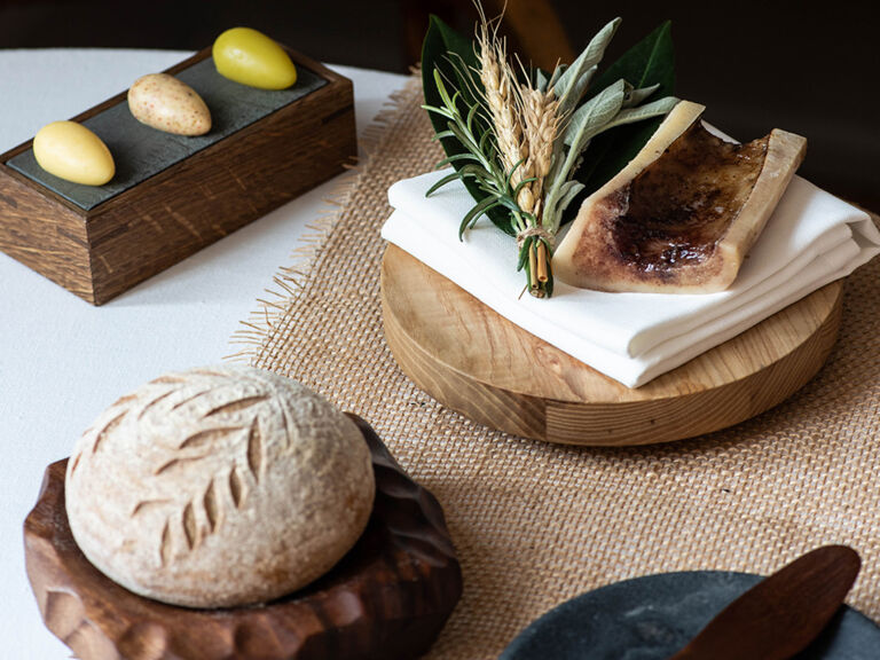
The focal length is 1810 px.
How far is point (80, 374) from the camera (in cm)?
89.9
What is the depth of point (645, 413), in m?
0.803
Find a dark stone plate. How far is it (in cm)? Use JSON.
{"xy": [167, 147], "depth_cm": 96.2}
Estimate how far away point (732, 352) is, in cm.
82.3
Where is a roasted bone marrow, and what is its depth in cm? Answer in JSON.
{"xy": [680, 211], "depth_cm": 84.9}
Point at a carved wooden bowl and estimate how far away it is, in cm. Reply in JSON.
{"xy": [292, 625], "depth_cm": 68.9}
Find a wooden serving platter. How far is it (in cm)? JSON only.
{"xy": [574, 390], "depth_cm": 80.5}
